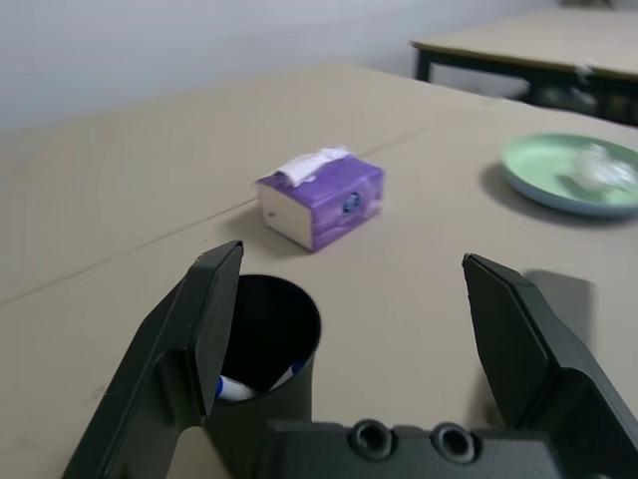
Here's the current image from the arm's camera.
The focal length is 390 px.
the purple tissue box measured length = 145 mm
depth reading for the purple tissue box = 408 mm
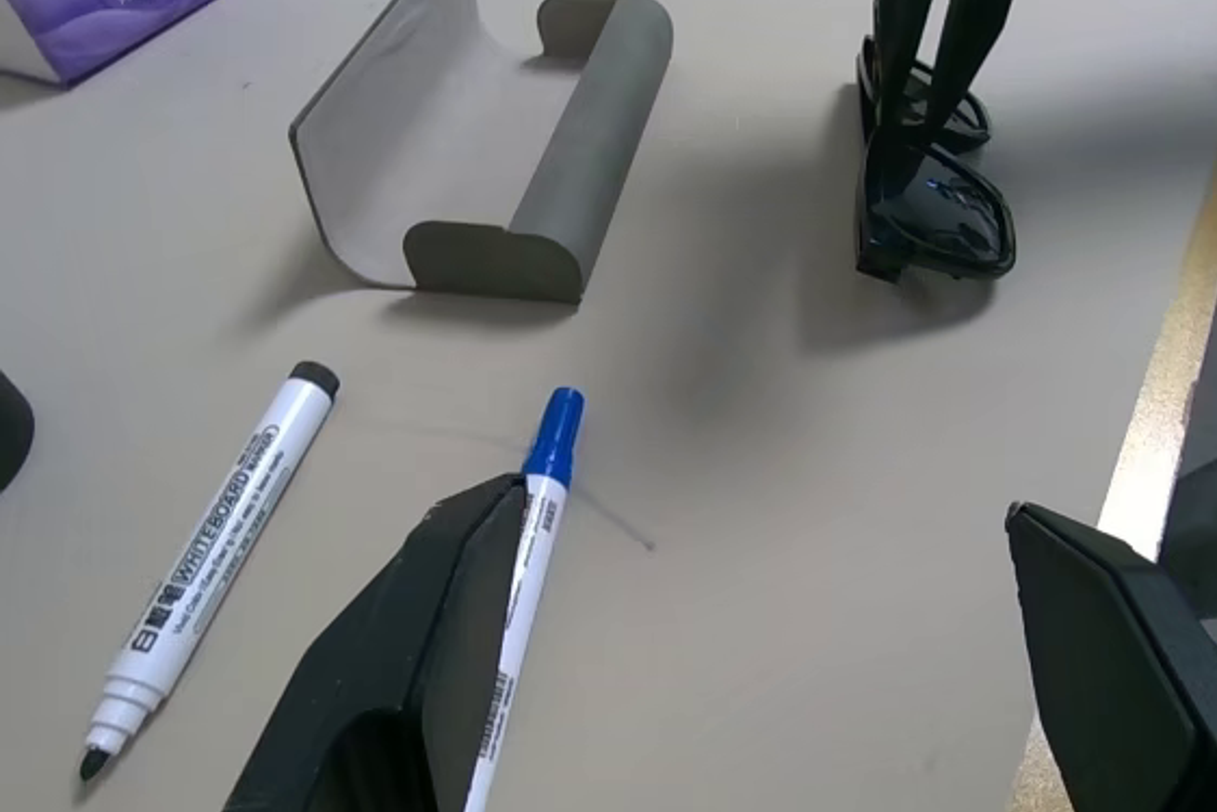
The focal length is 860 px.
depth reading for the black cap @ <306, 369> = 249 mm
